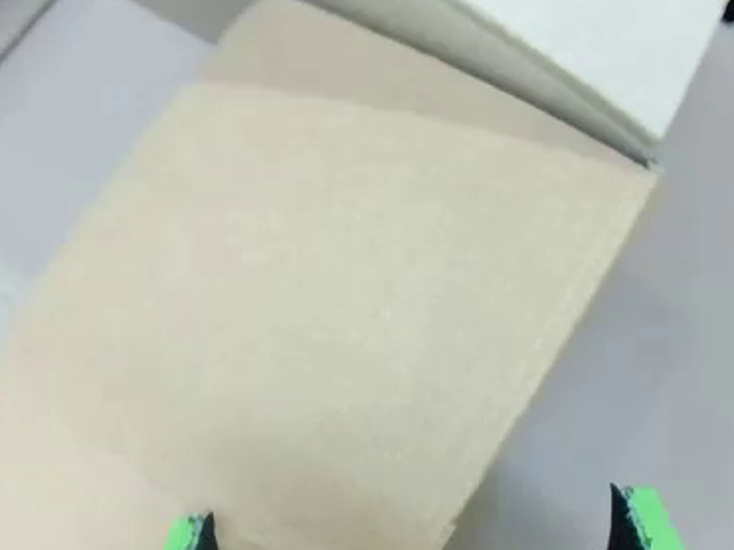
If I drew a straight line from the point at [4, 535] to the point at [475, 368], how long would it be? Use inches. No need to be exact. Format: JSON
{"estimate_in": 5}
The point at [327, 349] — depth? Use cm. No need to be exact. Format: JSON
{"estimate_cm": 16}
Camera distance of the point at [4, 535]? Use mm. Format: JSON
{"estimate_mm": 154}
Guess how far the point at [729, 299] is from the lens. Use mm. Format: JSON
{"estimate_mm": 278}
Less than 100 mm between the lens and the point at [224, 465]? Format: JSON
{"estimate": false}
